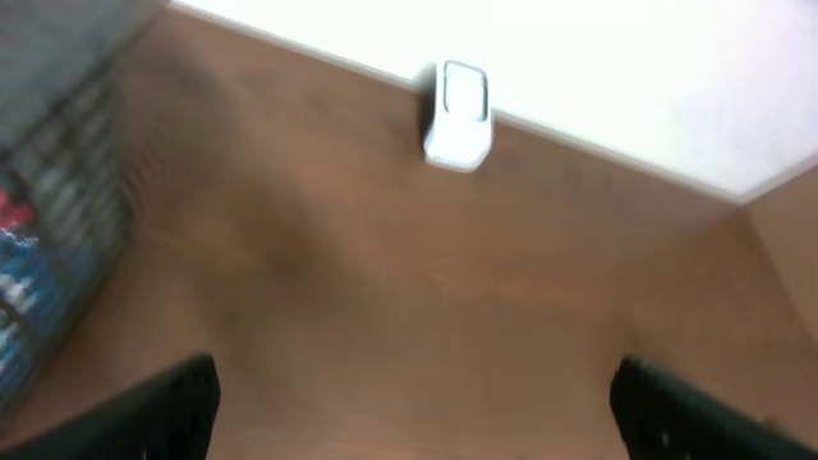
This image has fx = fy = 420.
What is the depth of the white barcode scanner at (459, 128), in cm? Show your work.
Real span: about 14.8 cm
Edge pixels: (453, 168), (470, 66)
Span in pixels = sqrt((470 - 453)^2 + (168 - 66)^2) = 103 px
Depth = focal length * real span / span in pixels = 420 * 14.8 / 103 = 60.3 cm
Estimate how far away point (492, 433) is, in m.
0.447
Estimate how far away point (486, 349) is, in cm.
49.4
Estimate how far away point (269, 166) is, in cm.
49.2
